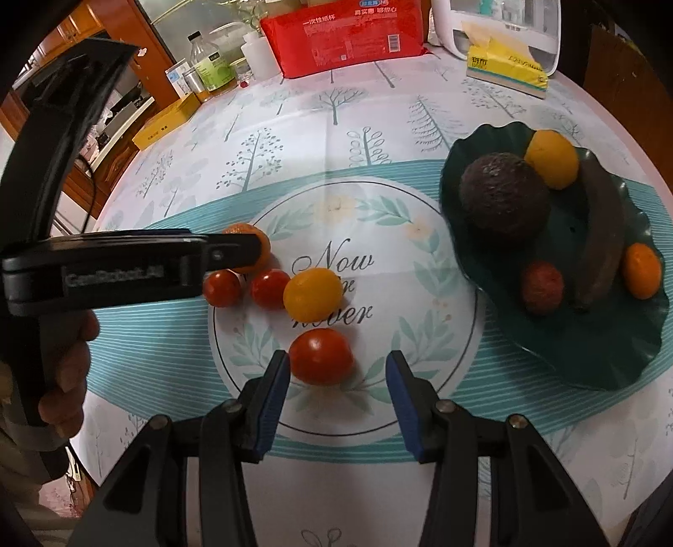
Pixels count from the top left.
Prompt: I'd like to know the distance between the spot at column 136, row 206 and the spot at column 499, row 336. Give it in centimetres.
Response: 49.5 centimetres

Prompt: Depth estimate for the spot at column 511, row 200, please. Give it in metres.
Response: 0.108 metres

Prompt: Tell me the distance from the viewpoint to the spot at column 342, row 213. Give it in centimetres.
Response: 19.5 centimetres

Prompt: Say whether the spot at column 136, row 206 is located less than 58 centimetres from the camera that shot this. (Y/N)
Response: Y

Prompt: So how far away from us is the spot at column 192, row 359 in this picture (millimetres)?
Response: 175 millimetres

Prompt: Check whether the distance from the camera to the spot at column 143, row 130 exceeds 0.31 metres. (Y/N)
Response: Y

